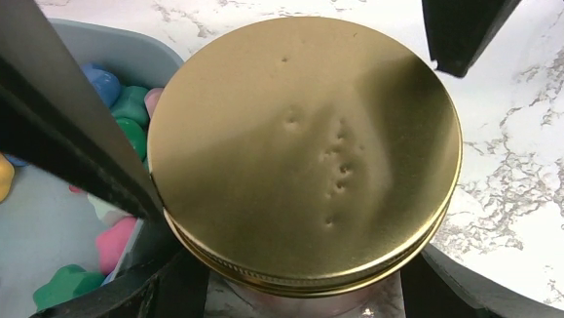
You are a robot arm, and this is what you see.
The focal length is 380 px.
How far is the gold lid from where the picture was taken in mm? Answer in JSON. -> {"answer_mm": 99}
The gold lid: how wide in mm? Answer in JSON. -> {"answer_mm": 79}
